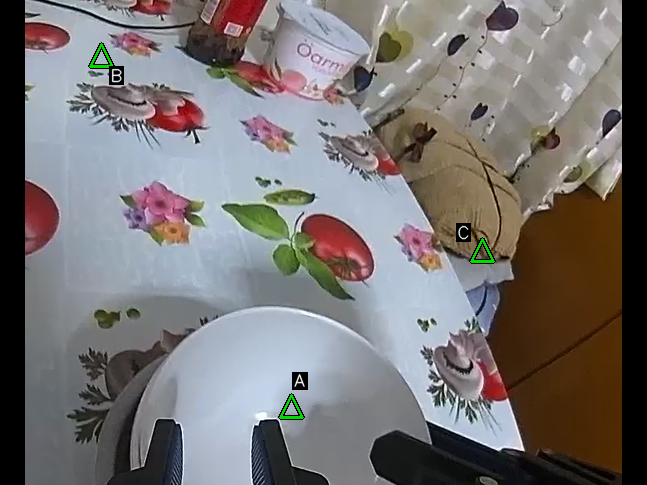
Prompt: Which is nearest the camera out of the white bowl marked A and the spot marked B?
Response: white bowl marked A

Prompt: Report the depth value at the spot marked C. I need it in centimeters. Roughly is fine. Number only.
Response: 72

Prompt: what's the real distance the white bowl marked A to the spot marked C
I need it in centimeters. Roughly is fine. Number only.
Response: 61

